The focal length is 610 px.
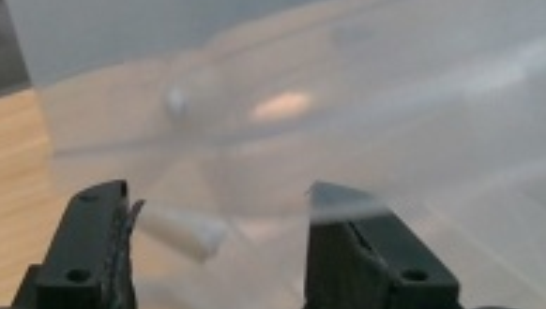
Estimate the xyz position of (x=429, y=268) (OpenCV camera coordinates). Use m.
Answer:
(0.019, 0.015, 0.081)

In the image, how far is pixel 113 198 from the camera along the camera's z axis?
103 mm

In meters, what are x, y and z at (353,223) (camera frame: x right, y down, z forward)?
(0.011, 0.010, 0.094)

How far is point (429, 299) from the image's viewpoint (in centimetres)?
7.7

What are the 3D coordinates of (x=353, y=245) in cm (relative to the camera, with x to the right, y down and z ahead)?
(1.1, 1.3, 9.0)

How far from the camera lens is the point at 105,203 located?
0.10m

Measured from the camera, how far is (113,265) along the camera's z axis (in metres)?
0.08

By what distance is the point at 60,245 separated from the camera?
0.08 m

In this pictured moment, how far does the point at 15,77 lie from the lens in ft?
5.22

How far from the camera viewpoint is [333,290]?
97mm

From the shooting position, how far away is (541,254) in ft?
1.14

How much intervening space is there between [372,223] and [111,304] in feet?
0.13

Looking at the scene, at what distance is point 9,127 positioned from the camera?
1.391 ft
